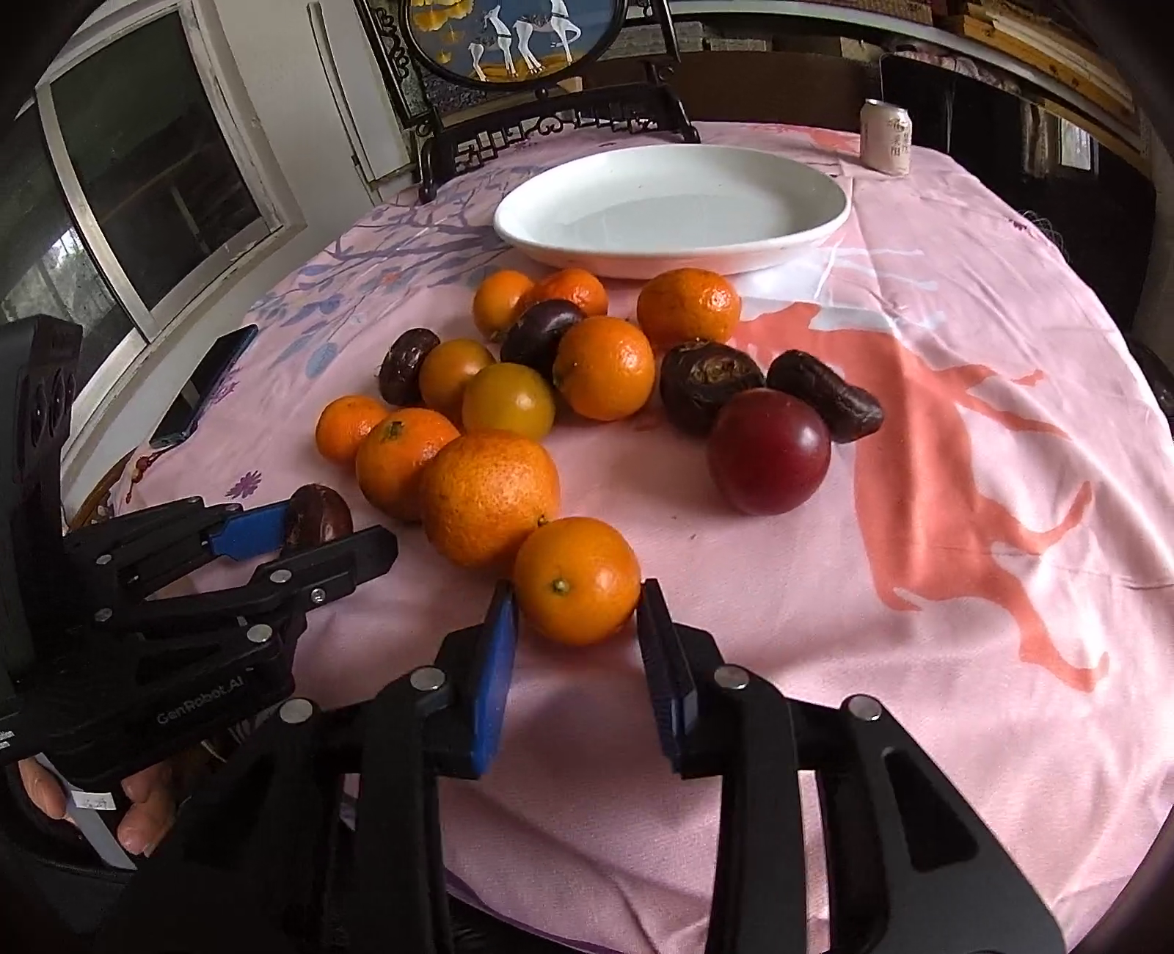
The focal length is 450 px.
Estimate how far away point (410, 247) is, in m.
0.386
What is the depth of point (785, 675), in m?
0.102
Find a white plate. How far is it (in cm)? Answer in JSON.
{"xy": [646, 210], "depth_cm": 30.1}
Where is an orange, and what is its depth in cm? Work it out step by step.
Pixel: (577, 574)
Edges: (531, 534), (622, 625)
Size in pixels = sqrt((622 - 531)^2 + (625 - 534)^2) = 129 px
Physical size: about 3.2 cm
Distance = focal length * physical size / size in pixels = 450 * 3.2 / 129 = 11.2 cm
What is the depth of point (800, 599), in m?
0.119
